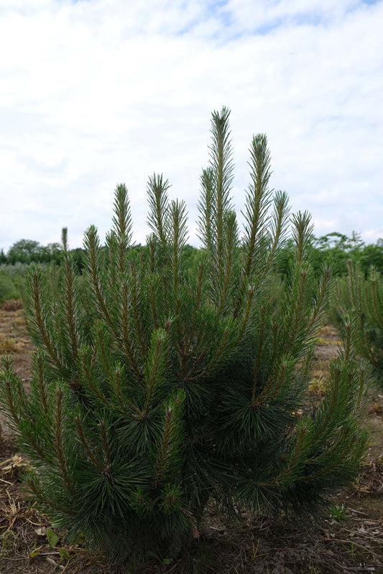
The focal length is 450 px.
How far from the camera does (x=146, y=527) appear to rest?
218 cm

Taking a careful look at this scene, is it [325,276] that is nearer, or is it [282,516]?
[325,276]

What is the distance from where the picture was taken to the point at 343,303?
5.05 meters

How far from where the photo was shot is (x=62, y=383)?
6.05 feet

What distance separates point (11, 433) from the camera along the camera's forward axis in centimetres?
448

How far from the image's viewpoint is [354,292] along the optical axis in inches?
182

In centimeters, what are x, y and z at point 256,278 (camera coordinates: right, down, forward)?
(31, -4, 216)

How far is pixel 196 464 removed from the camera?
7.10ft

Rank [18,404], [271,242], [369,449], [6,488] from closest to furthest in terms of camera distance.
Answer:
[18,404] < [271,242] < [6,488] < [369,449]

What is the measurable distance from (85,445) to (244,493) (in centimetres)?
77

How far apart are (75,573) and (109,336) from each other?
1.47 m

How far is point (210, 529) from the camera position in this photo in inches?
112

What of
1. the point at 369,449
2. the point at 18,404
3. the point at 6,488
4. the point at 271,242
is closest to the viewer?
the point at 18,404

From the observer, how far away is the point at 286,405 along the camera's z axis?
2.26 metres

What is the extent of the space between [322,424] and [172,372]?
0.74m

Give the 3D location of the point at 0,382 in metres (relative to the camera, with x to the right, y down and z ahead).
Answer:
(-0.84, 0.42, 1.99)

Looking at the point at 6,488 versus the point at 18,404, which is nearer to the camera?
the point at 18,404

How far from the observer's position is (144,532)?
7.32 ft

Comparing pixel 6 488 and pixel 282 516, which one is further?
pixel 6 488

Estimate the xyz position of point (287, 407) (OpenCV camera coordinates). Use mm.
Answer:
(484, 605, 2266)

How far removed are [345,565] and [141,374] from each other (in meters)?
1.69

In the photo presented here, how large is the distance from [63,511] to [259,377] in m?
1.08

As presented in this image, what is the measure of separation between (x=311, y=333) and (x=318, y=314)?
0.40ft
